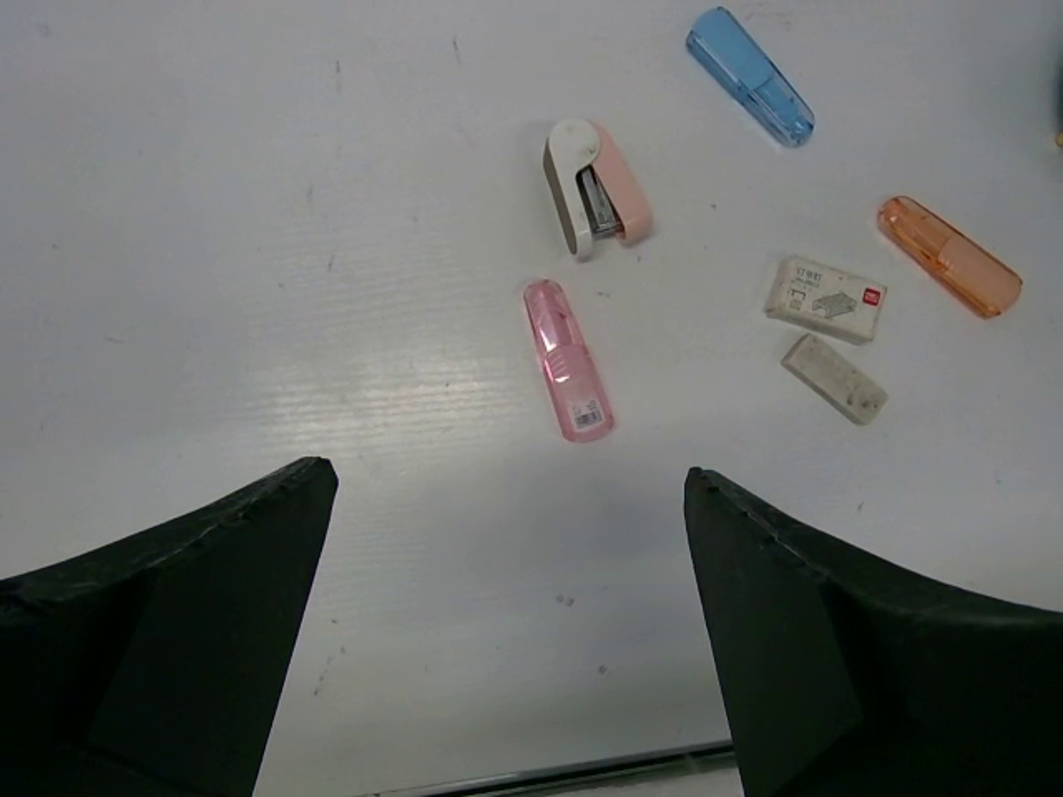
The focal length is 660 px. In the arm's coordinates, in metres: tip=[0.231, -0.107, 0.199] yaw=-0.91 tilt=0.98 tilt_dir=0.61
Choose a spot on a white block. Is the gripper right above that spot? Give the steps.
White block: at (818, 298)
Spot straight below the gripper: (494, 470)
Gap right in the image ≈ 0.164 m
Gap up in the image ≈ 0.089 m
Image right, in the arm's axes = (cos(yaw), sin(yaw)) = (cos(-0.91), sin(-0.91)) = (0.614, -0.790)
Image up, in the arm's axes = (-sin(yaw), cos(yaw)) = (0.790, 0.614)
Move = gap right * image right + gap up * image up = 0.164 * (0.614, -0.790) + 0.089 * (0.790, 0.614) = (0.171, -0.075) m
Target = tip + move = (0.231, -0.107) + (0.171, -0.075) = (0.402, -0.182) m
Length of the move = sqrt(0.171^2 + (-0.075)^2) = 0.187 m
Lined up (within 0.02 m)? 0.187 >= 0.02, so no
